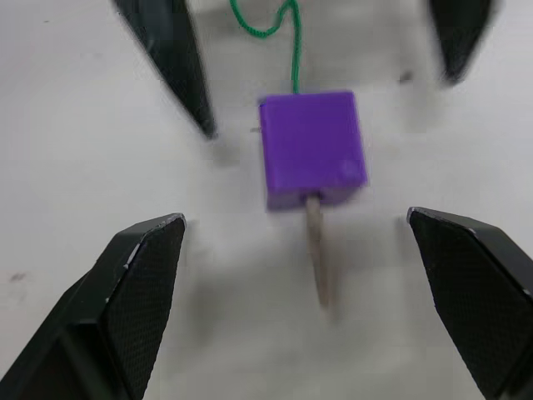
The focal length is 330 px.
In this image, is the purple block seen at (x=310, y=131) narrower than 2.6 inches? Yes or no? Yes
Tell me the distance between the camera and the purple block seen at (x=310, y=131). The depth is 3.7 inches.
